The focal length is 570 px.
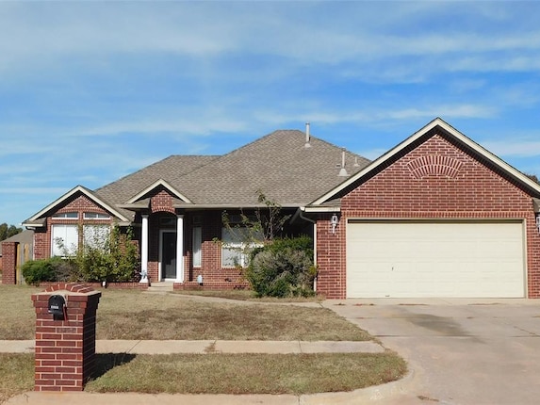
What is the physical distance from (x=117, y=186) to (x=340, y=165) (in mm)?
10018

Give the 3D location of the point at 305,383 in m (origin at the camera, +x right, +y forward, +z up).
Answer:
(0.44, 7.00, -2.22)

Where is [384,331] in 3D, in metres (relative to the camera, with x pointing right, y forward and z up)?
(2.22, 11.01, -2.48)

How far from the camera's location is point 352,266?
16.6m

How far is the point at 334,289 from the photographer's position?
16395 mm

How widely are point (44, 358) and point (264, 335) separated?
425cm

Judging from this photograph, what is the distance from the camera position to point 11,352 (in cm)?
906

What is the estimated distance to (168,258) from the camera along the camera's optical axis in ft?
75.3

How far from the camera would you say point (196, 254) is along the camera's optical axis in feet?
71.9

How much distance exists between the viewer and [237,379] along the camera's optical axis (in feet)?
23.8

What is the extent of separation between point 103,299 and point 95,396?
10.2m

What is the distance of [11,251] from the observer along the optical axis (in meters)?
23.3

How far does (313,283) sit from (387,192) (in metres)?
3.45

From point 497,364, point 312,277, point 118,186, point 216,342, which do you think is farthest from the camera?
point 118,186

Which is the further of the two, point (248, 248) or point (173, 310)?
point (248, 248)

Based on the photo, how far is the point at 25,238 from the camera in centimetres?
5383

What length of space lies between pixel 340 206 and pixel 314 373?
9348 mm

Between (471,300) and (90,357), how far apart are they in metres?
11.7

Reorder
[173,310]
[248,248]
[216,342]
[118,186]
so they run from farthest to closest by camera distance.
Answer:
1. [118,186]
2. [248,248]
3. [173,310]
4. [216,342]

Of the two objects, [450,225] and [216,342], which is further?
[450,225]

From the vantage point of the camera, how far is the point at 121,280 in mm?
21622

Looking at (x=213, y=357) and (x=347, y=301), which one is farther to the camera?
(x=347, y=301)

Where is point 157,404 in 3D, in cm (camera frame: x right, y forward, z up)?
(-127, 648, -228)
